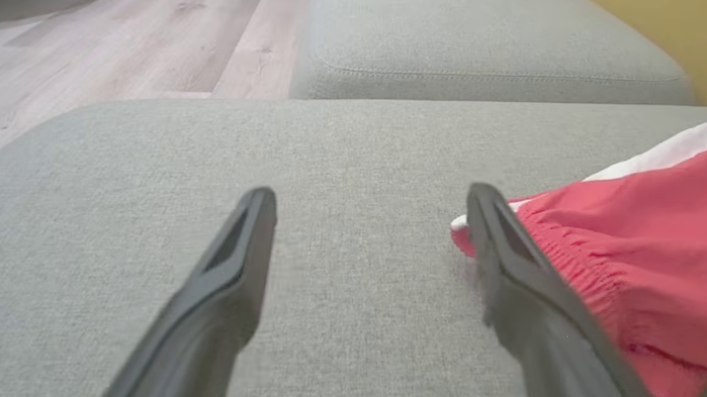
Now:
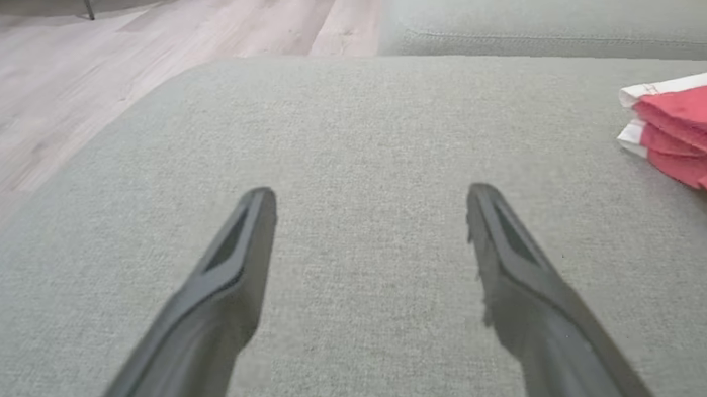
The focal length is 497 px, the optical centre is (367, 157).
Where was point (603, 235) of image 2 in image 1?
hidden
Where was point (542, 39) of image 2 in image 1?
[466, 76]
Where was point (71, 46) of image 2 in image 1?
out of view
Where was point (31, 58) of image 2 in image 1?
out of view
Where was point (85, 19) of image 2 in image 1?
out of view
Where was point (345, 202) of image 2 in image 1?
hidden
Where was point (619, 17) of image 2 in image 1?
[543, 52]
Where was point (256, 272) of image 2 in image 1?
on the gripper
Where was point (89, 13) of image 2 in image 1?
out of view
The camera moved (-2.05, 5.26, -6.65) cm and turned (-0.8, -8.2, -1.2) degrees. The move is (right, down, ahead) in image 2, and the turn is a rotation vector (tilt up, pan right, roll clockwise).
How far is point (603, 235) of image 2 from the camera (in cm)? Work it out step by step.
Match in image 1: hidden, so can't triangulate
Estimated depth ~ 27.3 cm
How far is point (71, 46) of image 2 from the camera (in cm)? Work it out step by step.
Match in image 1: out of view, so can't triangulate
Estimated depth ~ 161.4 cm
